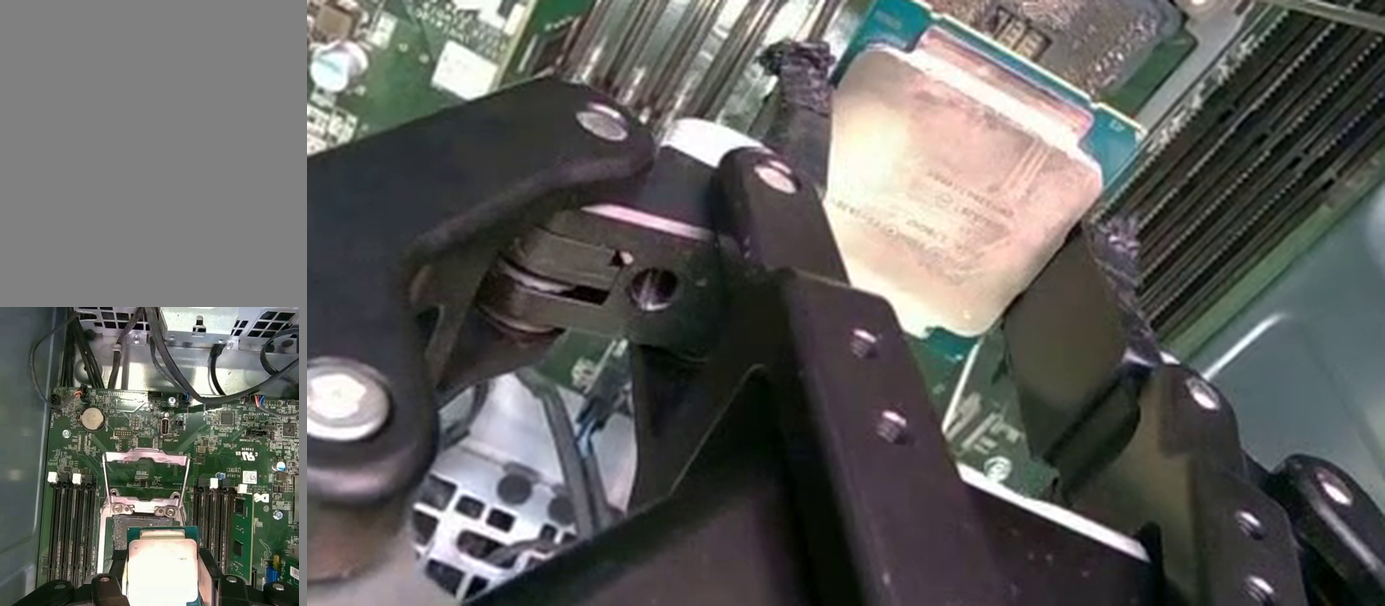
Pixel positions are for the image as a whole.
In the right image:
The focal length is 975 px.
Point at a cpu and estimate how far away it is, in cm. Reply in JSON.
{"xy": [956, 206], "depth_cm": 14.7}
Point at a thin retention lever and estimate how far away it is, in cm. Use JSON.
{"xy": [1381, 23], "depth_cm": 15.4}
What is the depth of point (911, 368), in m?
0.087
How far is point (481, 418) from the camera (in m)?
0.293
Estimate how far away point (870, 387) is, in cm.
8.1
